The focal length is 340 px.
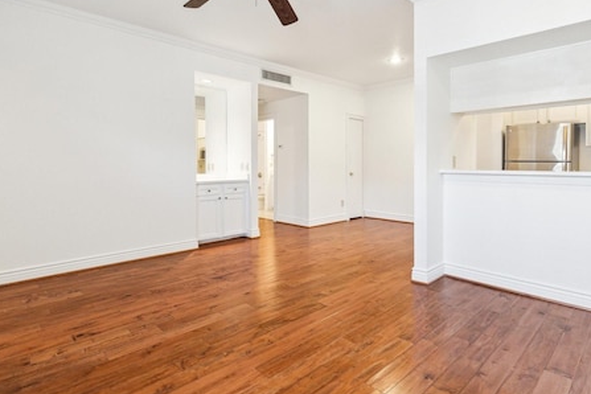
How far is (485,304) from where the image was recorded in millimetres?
2793

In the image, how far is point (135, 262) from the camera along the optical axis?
13.9 ft

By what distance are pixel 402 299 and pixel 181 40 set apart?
408cm

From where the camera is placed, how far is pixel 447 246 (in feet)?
11.5

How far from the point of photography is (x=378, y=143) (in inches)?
276

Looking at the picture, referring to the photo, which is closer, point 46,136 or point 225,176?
point 46,136

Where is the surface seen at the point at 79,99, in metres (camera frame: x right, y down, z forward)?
(-2.34, -1.07, 3.81)

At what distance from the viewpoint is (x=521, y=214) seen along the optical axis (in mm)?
2983

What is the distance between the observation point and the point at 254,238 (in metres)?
5.51

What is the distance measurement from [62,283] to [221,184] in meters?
2.28

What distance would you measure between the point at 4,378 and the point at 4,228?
2011mm

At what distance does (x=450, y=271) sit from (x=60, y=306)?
359 cm

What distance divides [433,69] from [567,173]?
4.80 ft

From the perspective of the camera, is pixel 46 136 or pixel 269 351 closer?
pixel 269 351

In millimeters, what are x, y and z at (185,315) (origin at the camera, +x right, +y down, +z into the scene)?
(-847, 917, 2759)

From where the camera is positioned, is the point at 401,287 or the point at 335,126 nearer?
the point at 401,287

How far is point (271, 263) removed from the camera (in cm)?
410

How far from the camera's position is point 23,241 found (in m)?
3.58

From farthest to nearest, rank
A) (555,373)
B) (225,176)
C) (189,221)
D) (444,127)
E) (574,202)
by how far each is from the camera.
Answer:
(225,176) → (189,221) → (444,127) → (574,202) → (555,373)

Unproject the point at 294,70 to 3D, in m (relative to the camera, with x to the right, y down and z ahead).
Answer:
(-0.01, -2.20, 5.86)

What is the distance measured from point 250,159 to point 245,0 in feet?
8.29

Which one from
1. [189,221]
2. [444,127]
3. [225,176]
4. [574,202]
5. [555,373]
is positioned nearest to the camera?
[555,373]

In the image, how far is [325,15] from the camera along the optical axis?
12.0 feet
